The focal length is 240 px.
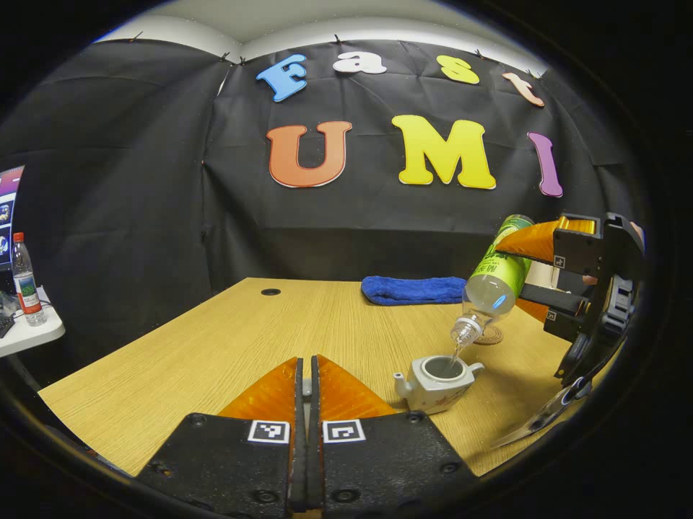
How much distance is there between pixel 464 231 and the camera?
64.4 cm

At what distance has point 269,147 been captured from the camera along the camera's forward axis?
0.704m

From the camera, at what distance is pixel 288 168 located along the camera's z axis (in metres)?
0.705

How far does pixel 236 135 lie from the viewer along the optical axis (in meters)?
0.678

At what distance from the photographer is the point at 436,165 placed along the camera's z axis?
0.637m

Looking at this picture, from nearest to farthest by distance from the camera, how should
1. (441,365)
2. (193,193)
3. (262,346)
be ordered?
(441,365) < (262,346) < (193,193)

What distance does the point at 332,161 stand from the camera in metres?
0.691

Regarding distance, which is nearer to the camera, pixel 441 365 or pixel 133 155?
pixel 441 365

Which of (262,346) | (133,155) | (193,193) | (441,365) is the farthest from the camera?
(193,193)

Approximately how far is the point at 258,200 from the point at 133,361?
0.661 metres

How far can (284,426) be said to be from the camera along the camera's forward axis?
6.1 cm

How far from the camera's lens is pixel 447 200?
0.644 m

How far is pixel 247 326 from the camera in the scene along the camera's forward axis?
37.3 cm

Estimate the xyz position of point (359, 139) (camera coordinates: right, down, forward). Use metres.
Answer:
(0.062, -0.450, 0.672)

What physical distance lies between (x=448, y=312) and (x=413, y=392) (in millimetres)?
330

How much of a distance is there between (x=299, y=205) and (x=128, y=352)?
2.113 feet

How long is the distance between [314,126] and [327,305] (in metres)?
0.682

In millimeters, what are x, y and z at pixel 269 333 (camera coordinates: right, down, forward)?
(-126, 143, 356)

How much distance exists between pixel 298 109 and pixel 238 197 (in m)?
0.455

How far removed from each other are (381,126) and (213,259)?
801 millimetres

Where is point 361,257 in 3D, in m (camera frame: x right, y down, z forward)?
(0.046, -0.006, 0.705)

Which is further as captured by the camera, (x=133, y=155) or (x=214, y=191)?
(x=214, y=191)

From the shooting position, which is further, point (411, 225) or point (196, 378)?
point (411, 225)
